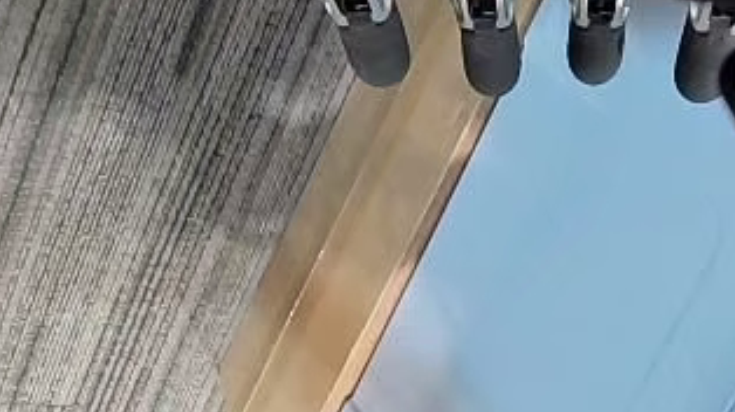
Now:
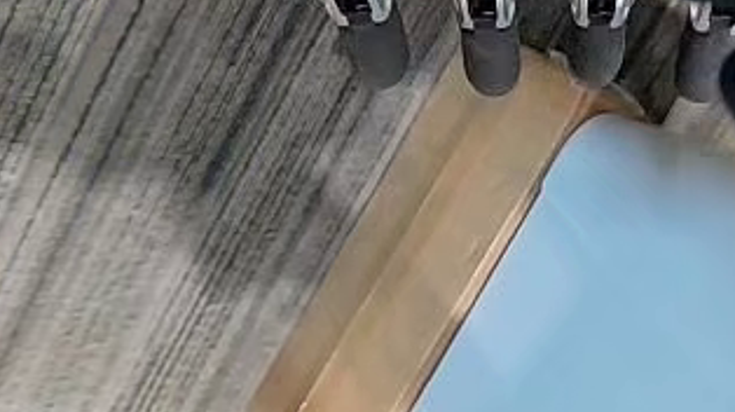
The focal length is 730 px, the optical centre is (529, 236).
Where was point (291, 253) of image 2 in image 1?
[277, 142]
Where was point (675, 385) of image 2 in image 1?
[664, 207]
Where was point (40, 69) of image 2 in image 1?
out of view
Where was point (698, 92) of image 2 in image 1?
on the gripper
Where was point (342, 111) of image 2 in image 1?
out of view
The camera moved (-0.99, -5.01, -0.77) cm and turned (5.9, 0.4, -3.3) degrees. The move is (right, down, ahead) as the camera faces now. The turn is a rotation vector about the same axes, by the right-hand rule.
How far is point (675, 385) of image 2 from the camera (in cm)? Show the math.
Match in image 1: (664, 207)
Lens distortion: small
Corrected for the turn = (664, 207) rotated by (-5.9, -0.4, 3.3) degrees = (658, 290)
Shift in y = 290 − 385 = -95 px
Pixels from centre = 290 − 236 = 54 px
Depth = (focal length × move down − pixels from centre × move ahead) ÷ shift = (730 × (-5.01) − 54 × (-0.77)) ÷ (-95) = (-3657.3 − (-41.58)) ÷ (-95) = -3615.72 ÷ (-95) = 38.1 cm
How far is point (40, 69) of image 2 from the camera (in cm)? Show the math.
Match in image 1: out of view, so can't triangulate
Depth ≈ 52.5 cm
